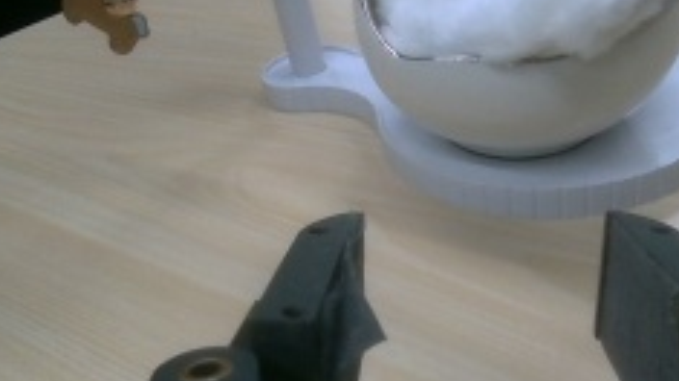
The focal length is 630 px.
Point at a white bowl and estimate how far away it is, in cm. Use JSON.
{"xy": [527, 108], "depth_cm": 22.3}
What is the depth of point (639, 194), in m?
0.252
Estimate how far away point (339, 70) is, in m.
0.363
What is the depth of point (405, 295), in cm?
23.1
